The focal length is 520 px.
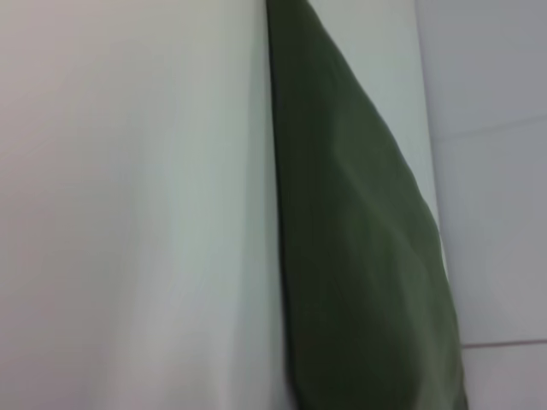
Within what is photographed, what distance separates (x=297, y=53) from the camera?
0.298 m

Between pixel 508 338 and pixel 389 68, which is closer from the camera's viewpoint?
pixel 389 68

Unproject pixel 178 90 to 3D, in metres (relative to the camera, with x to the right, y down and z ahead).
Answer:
(-0.032, -0.041, 0.184)

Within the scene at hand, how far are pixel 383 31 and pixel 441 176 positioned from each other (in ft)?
1.205

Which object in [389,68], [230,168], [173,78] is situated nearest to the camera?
[173,78]

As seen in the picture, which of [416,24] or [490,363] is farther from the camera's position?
[416,24]

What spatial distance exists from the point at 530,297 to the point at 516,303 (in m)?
0.021

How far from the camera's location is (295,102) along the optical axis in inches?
11.36

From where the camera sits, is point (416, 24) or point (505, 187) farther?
point (416, 24)

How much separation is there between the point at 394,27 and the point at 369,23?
0.216m

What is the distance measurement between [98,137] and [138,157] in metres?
0.017

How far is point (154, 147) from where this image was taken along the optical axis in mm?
167

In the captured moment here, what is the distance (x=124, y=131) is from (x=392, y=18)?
70.3cm

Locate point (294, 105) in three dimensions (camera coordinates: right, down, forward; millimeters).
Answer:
(15, -57, 288)

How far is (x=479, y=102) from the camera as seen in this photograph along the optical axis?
97.0 centimetres

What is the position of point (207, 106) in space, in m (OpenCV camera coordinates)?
(-0.024, -0.040, 0.202)

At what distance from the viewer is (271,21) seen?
0.282 metres

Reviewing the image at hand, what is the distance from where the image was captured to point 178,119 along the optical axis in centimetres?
18.2

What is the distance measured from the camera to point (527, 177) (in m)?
0.874

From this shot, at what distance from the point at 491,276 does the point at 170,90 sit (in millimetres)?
778

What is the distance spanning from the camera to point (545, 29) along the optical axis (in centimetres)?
96.0

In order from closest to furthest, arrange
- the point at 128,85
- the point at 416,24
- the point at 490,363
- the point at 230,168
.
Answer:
the point at 128,85 → the point at 230,168 → the point at 490,363 → the point at 416,24

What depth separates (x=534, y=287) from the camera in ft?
2.629
